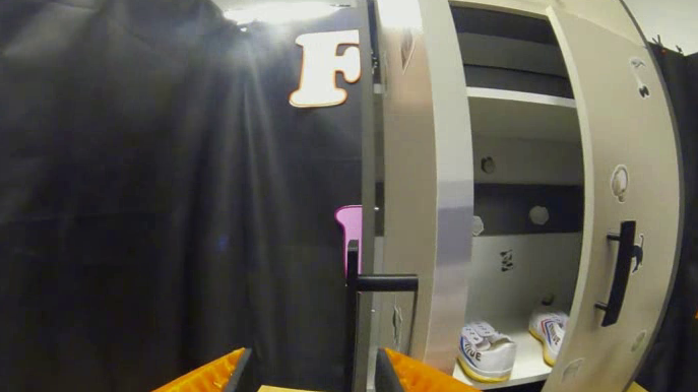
less depth (the shoe cabinet at (x=521, y=134) vs the shoes at (x=487, y=350)) = The shoes.
depth order pixel (x=241, y=205) vs pixel (x=520, y=41) - farther = Pixel (x=241, y=205).
pixel (x=77, y=95) depth from viewpoint = 0.359 m.
line length the shoe cabinet at (x=521, y=134) to the shoes at (x=487, y=350) = 0.464 m.
pixel (x=252, y=142) camera distance = 0.914 m.
camera-to-pixel (x=459, y=368) distance = 0.421 m.
